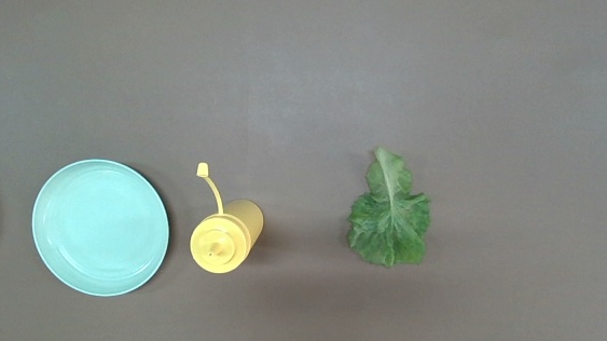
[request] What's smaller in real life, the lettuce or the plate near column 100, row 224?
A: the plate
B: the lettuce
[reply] B: the lettuce
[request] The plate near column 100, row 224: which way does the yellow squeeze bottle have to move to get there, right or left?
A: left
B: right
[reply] A: left
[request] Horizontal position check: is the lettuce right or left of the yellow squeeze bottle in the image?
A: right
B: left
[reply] A: right
